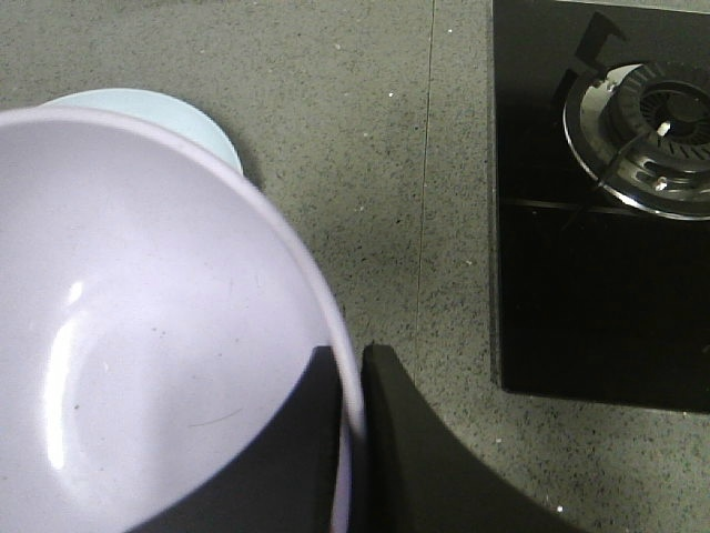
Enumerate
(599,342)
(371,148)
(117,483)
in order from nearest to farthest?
(117,483)
(599,342)
(371,148)

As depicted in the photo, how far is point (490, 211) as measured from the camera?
44.4 cm

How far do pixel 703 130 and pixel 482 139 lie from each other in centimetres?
18.2

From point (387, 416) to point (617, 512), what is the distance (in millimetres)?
337

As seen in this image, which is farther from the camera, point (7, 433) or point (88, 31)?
point (88, 31)

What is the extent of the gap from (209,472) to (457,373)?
0.264m

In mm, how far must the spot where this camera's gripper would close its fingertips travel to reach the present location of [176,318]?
63

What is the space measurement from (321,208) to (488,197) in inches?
5.43

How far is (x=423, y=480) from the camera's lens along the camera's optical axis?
0.227 feet

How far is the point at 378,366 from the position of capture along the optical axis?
0.340ft

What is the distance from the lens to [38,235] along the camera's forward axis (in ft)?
0.499

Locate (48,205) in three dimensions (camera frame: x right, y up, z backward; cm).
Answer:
(-8.2, 1.2, -14.8)

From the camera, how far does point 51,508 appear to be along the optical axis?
14.2cm

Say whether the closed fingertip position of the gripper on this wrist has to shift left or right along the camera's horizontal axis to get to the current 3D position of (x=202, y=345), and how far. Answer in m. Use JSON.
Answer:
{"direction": "left", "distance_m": 0.043}

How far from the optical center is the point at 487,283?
0.413m

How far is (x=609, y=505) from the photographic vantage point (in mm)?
350

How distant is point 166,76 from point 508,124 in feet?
1.044

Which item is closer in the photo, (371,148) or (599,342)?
(599,342)

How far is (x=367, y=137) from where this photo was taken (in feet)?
1.570

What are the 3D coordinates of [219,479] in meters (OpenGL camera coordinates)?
(-0.017, -0.028, -0.068)

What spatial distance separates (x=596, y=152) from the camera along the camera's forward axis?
46.4cm

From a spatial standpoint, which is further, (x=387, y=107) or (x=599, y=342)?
(x=387, y=107)

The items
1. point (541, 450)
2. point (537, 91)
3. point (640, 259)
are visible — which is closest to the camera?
point (541, 450)

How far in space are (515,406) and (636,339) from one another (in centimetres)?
10.4

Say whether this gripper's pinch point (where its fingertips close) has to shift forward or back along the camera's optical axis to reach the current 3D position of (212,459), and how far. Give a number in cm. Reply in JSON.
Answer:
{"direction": "forward", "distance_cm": 2.6}

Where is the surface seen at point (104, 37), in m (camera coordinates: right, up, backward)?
(-0.246, 0.210, -0.544)

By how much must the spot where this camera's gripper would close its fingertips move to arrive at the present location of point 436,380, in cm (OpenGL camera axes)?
(5.7, -6.1, -25.9)
